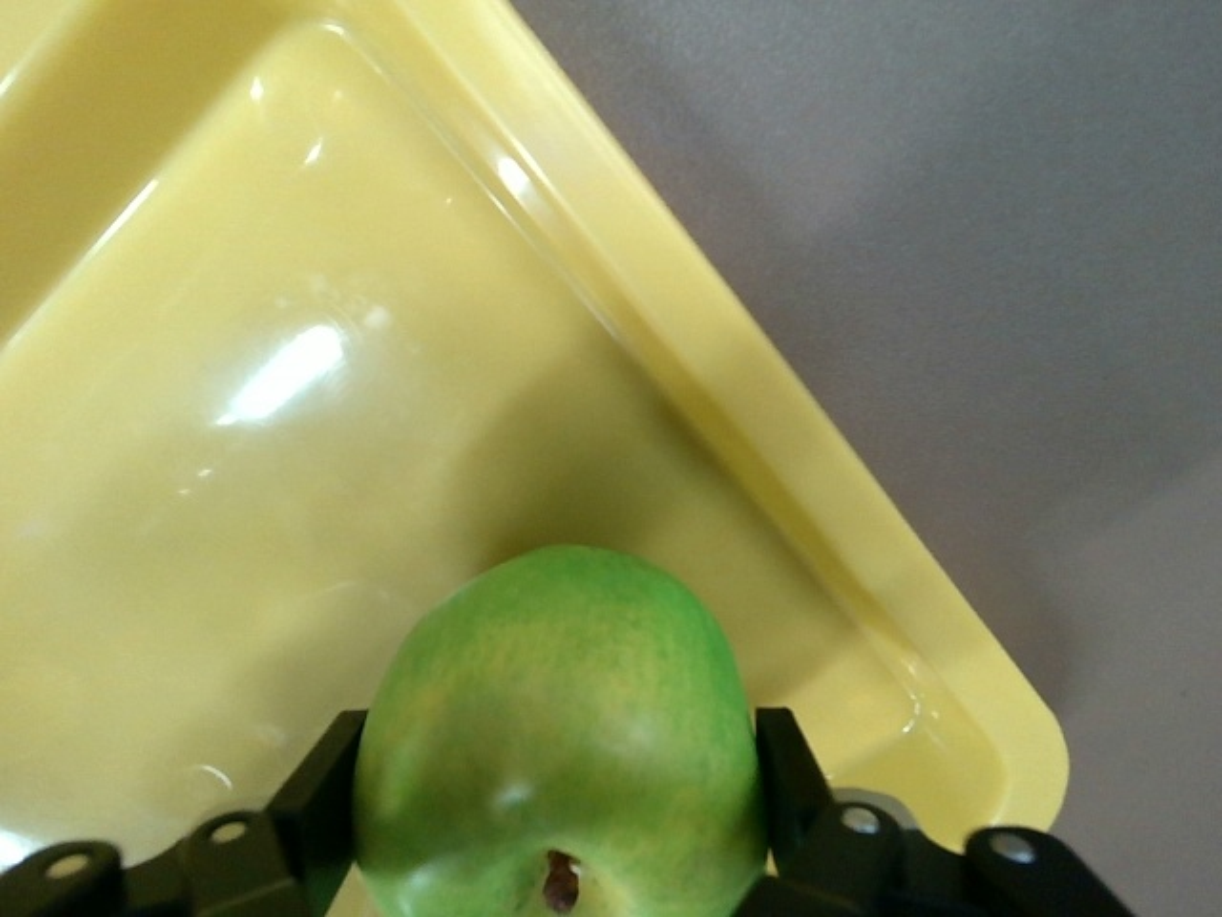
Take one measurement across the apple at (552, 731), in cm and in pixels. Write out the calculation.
True span ≈ 7.0 cm
Edge pixels: (363, 731), (753, 731)
Span in pixels = 753 - 363 = 390 px
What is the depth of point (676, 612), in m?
0.144
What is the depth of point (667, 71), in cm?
13.9
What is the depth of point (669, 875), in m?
0.118
